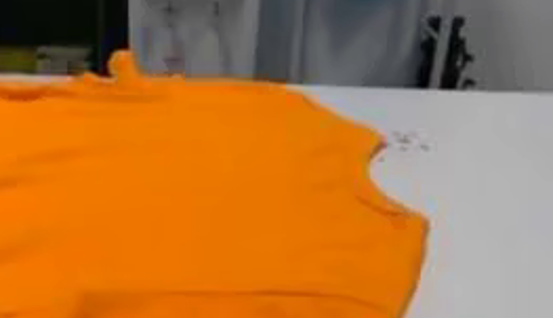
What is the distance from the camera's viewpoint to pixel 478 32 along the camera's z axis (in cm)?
202.5

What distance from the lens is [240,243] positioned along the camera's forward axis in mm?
385

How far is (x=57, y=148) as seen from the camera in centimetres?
49.9

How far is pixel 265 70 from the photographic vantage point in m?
2.010

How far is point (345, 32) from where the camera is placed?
2.009 meters

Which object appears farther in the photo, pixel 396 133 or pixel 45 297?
pixel 396 133

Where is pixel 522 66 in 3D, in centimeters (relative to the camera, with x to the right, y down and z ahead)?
(64.9, -23.9, 206.3)

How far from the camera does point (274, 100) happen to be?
639mm

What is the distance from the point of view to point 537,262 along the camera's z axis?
396 millimetres

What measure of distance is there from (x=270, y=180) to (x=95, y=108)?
0.661ft

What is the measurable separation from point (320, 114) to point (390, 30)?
1.467 m

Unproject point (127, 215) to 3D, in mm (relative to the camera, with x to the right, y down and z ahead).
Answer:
(-89, 33, 404)

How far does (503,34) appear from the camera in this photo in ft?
6.664

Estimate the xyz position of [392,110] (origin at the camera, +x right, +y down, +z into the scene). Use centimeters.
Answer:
(9.7, -4.0, 64.6)

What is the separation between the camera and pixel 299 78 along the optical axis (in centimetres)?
198.5

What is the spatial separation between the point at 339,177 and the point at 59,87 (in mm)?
295

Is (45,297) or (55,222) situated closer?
(45,297)

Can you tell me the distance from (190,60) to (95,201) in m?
1.274

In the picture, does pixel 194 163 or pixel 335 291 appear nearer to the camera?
pixel 335 291

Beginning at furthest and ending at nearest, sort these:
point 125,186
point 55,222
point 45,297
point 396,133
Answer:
point 396,133 → point 125,186 → point 55,222 → point 45,297

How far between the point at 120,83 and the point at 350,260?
35.5cm

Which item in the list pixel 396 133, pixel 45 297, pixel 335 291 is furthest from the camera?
pixel 396 133

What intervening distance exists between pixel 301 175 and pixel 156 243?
13.7cm
